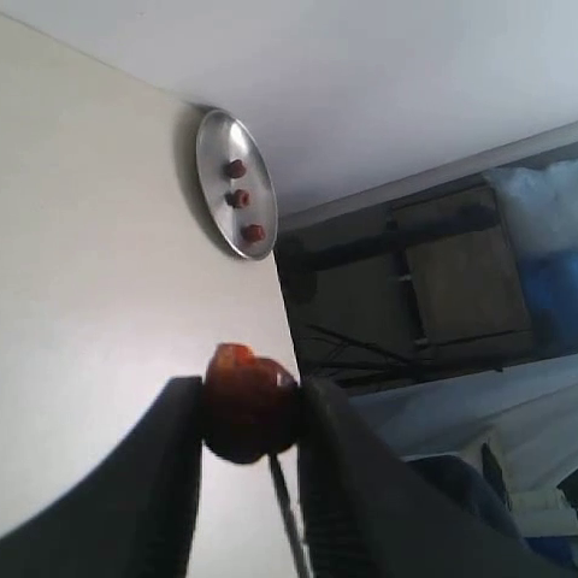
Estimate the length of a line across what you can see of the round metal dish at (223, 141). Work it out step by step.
Actual span: about 20.5 cm
Edge pixels: (211, 110), (261, 258)
Span in the image = sqrt((261 - 211)^2 + (258 - 110)^2) = 156 px
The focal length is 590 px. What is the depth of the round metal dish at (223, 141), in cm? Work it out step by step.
Distance = focal length * actual span / span in the image = 590 * 20.5 / 156 = 77.5 cm
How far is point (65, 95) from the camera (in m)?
0.558
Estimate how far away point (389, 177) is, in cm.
134.0
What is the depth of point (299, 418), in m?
0.114
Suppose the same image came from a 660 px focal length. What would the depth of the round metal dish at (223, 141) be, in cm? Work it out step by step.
Distance = focal length * actual span / span in the image = 660 * 20.5 / 156 = 86.7 cm
